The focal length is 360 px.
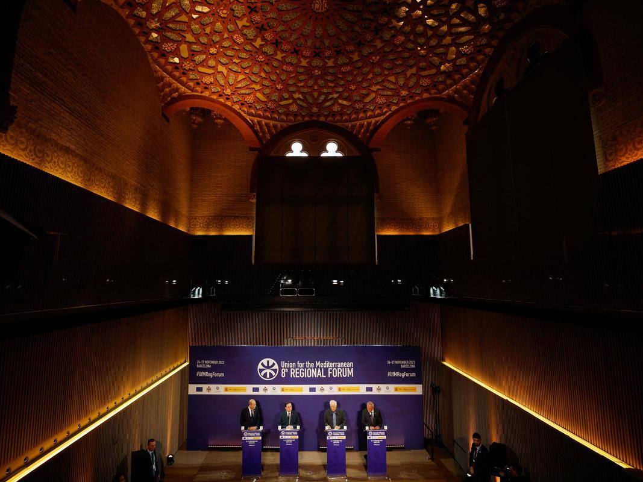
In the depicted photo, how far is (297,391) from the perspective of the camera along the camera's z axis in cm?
972

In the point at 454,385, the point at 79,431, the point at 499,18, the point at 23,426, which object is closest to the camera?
the point at 23,426

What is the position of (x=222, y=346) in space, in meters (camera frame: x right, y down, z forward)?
(-2.72, 2.90, 9.77)

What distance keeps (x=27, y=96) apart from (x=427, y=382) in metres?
11.2

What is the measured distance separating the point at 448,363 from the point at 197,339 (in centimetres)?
736

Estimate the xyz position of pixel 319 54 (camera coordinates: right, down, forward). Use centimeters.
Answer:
(-7, -482, 929)

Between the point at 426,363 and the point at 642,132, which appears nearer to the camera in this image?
the point at 642,132

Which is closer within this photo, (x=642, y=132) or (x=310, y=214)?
(x=642, y=132)

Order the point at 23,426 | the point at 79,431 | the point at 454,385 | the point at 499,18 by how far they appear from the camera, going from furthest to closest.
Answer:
the point at 454,385 → the point at 499,18 → the point at 79,431 → the point at 23,426

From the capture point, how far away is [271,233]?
10741 millimetres

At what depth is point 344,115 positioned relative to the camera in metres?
11.3

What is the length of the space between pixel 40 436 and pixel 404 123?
1178cm

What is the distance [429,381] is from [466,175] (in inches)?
238

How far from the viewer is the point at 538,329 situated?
6.38 metres

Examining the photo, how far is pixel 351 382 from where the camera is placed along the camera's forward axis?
9.82m

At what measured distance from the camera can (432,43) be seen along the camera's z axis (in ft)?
28.5

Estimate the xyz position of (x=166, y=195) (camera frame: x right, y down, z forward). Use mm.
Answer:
(-4248, -1242, 9656)

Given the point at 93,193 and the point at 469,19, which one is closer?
the point at 93,193

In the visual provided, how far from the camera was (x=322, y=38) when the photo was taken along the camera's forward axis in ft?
29.1

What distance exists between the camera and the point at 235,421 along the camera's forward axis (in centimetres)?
955

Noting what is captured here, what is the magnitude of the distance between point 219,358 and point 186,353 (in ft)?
5.16

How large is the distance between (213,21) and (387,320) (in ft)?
29.4

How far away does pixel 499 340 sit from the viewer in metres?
7.64
